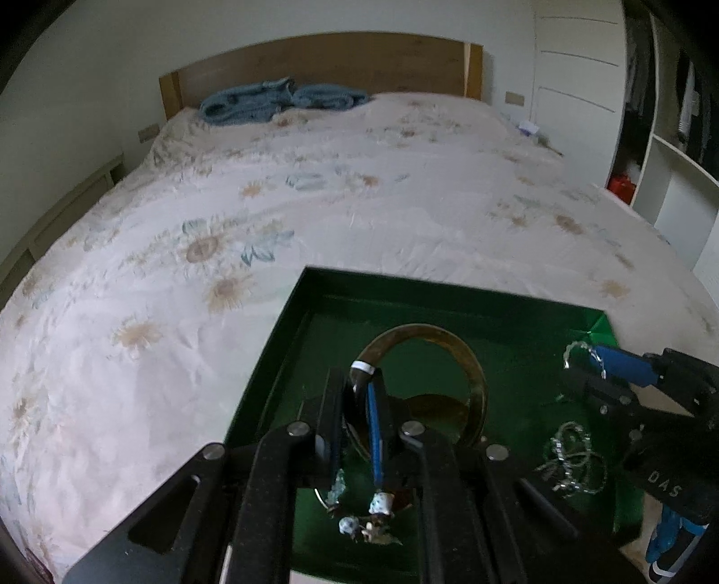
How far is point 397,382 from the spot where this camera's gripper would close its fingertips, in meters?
0.076

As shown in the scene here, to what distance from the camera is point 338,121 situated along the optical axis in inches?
35.29

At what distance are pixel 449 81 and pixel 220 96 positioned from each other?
3.965 ft

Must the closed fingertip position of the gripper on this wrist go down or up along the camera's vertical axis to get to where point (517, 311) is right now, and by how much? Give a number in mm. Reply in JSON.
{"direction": "up", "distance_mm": 27}

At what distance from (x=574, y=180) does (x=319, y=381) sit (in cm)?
82.7

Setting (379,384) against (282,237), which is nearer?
(379,384)

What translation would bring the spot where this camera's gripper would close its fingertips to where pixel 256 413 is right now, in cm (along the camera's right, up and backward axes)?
(-6.6, -3.9, -3.6)

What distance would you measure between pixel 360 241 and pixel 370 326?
123mm

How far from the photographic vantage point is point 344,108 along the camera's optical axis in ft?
3.218

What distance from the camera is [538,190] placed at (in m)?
0.444

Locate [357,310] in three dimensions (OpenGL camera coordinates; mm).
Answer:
(1, -7, -244)

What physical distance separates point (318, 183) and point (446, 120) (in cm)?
80.4

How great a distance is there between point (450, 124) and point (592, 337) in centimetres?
98.7

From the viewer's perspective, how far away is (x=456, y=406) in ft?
0.532

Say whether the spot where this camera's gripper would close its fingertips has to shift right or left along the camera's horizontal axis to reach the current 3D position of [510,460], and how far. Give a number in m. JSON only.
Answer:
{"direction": "right", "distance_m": 0.043}

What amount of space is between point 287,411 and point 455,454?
0.456 ft

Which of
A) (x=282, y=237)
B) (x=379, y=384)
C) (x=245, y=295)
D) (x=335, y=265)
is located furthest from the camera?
(x=282, y=237)

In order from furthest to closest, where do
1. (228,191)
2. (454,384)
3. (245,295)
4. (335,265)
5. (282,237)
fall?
(228,191)
(282,237)
(335,265)
(245,295)
(454,384)

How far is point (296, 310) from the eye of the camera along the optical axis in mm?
218

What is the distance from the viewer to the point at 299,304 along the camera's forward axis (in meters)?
0.223

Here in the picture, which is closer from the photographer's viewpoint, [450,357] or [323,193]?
[450,357]

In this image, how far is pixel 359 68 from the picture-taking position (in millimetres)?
1062

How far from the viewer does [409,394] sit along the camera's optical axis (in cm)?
18.9

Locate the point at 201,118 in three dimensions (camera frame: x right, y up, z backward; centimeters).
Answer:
(-69.1, 82.5, -89.2)

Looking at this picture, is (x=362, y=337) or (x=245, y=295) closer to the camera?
(x=362, y=337)

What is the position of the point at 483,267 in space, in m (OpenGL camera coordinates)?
(0.139, 0.038, -0.277)

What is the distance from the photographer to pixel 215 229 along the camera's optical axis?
36.4 cm
